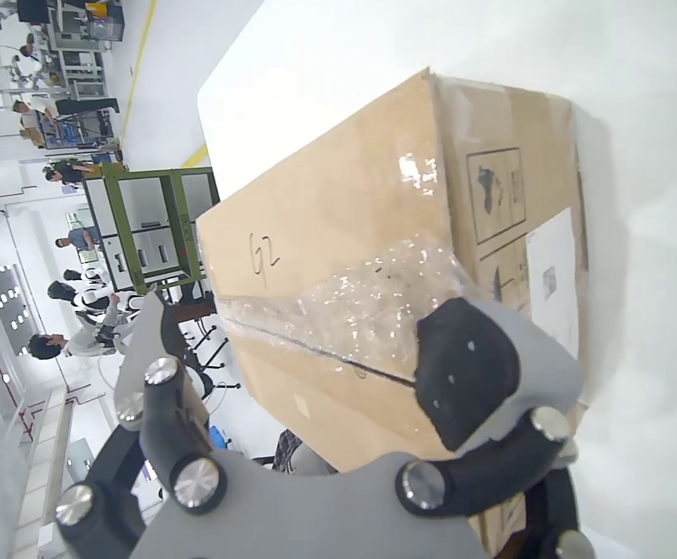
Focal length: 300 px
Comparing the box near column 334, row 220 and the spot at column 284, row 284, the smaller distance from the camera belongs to the box near column 334, row 220.
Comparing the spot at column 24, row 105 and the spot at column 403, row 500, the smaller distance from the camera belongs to the spot at column 403, row 500.
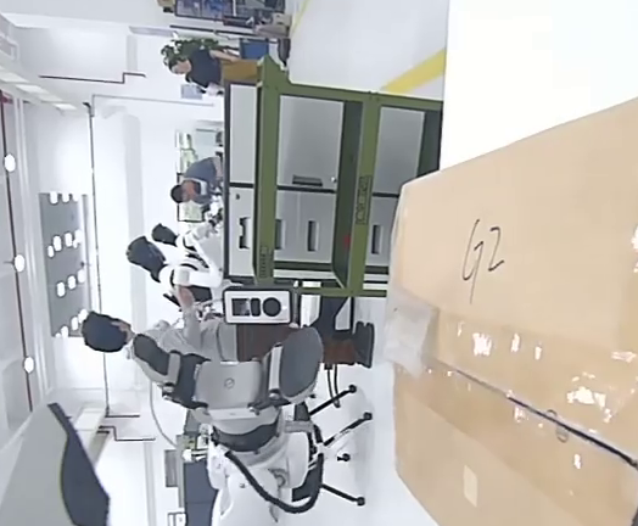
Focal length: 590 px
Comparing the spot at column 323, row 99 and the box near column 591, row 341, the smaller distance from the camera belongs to the box near column 591, row 341.
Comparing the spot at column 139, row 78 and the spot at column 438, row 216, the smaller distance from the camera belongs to the spot at column 438, row 216.
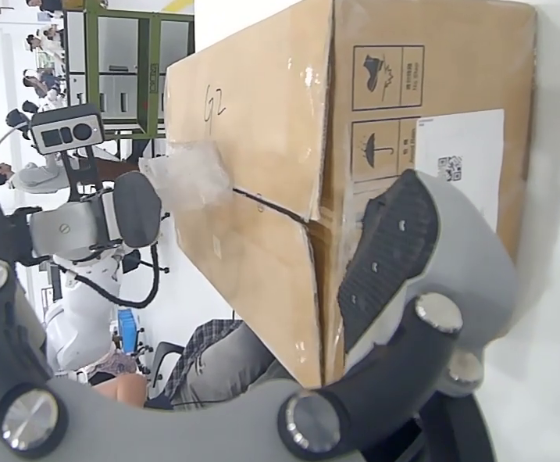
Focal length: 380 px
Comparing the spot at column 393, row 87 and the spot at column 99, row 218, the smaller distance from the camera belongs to the spot at column 393, row 87.
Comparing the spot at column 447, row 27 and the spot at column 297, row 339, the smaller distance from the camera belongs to the spot at column 447, row 27.
